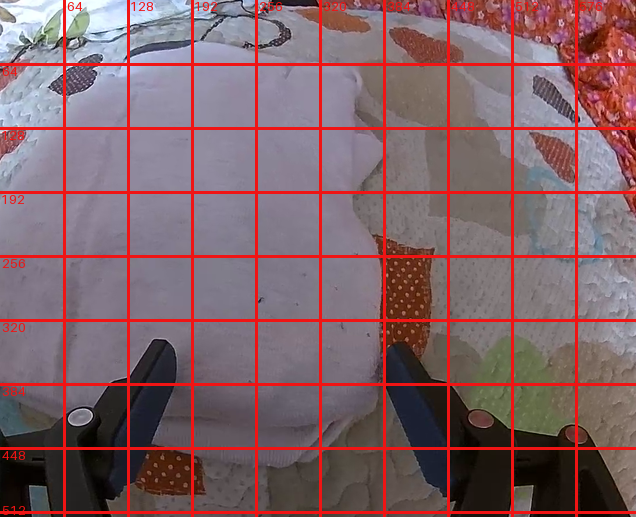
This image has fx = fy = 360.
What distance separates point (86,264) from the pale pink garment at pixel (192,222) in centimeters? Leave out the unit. 5.2
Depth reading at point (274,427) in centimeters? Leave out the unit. 13.0
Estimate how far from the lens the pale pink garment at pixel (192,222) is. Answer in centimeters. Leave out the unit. 15.2
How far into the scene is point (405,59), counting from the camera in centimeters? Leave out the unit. 32.0
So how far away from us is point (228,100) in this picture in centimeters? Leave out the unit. 20.2
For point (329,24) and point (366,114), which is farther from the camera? point (329,24)
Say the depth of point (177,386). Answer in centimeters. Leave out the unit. 12.2
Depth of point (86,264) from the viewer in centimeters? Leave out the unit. 13.1
